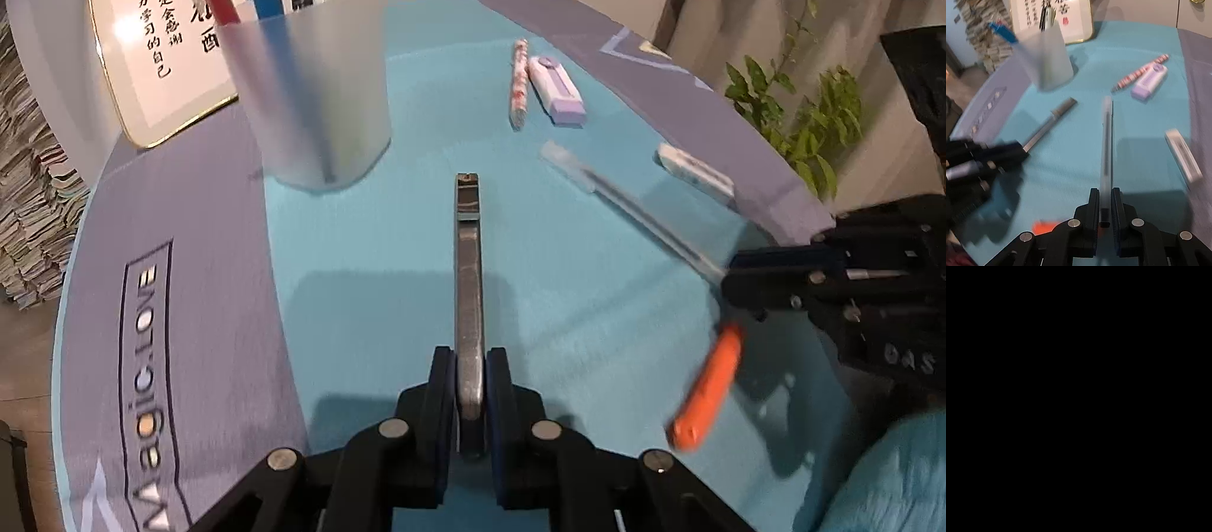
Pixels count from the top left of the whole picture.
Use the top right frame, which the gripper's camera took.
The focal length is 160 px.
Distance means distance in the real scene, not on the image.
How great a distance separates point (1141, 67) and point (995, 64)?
152.1 cm

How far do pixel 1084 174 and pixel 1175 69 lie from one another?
20.9 centimetres

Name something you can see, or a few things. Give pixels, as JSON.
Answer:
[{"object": "clear pen", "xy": [1106, 145]}]

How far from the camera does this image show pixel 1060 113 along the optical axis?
0.200 metres

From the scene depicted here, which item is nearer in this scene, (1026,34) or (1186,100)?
(1186,100)

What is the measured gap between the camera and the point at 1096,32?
323 millimetres

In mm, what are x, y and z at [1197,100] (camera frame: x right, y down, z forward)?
(154, -49, 162)

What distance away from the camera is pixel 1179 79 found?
187 mm

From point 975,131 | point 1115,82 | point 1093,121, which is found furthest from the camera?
point 975,131

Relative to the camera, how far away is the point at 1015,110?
0.776ft

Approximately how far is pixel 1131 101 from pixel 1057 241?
173mm

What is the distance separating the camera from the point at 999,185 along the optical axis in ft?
0.561

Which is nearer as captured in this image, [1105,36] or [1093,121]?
[1093,121]

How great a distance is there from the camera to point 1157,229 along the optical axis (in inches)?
2.32

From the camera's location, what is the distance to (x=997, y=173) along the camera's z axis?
0.136 m

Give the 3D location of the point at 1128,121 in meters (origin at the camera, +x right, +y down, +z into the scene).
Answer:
(0.055, -0.014, 0.171)

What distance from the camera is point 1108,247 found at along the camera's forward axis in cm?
10.7

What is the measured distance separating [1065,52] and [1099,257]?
249 millimetres
